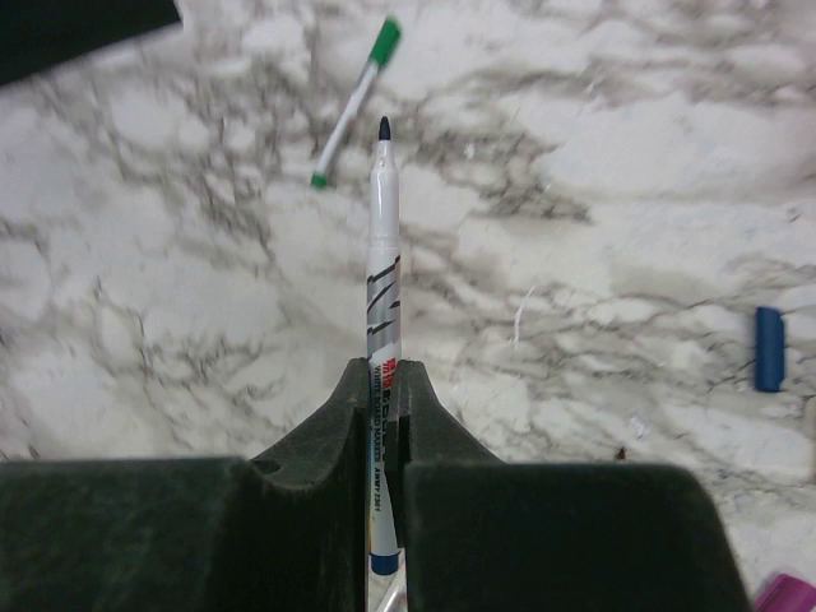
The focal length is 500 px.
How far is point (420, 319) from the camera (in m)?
0.296
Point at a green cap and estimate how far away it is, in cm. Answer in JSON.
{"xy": [389, 35], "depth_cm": 35.8}
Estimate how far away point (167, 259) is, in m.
0.351
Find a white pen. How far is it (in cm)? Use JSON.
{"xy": [384, 223], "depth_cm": 14.1}
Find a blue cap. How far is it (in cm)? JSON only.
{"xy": [769, 318], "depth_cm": 24.6}
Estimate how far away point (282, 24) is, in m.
0.399
